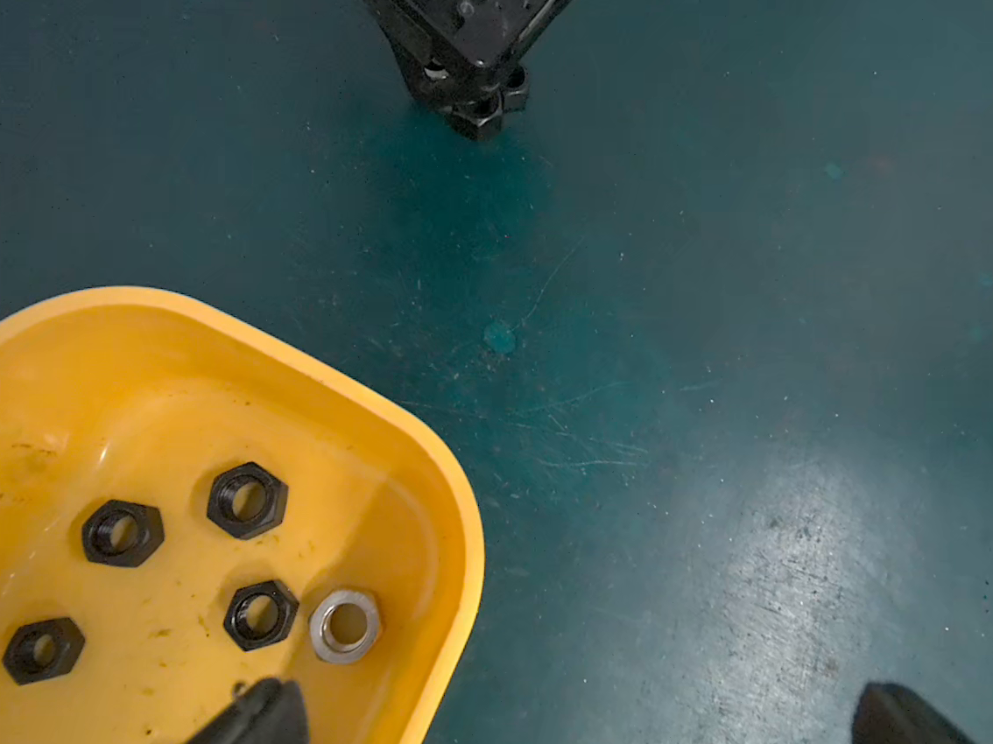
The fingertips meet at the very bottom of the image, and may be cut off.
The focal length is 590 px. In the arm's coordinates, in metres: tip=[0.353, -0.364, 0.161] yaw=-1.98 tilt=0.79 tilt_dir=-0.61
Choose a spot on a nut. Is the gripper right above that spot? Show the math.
Nut: pixel (248, 494)
Where the gripper would land: (508, 635)
Error right in the image ≈ -0.101 m
Error up in the image ≈ 0.050 m
Image right, in the arm's axes = (cos(yaw), sin(yaw)) = (cos(-1.98), sin(-1.98)) = (-0.398, -0.917)
Image up, in the arm's axes = (-sin(yaw), cos(yaw)) = (0.917, -0.398)
Move = error right · image right + error up · image up = -0.101 · (-0.398, -0.917) + 0.050 · (0.917, -0.398) = (0.086, 0.073) m
Target = tip + move = (0.353, -0.364) + (0.086, 0.073) = (0.439, -0.291) m
Length of the move = √(0.086² + 0.073²) = 0.113 m
Lined up (within 0.02 m)? 0.113 ≥ 0.02, so no
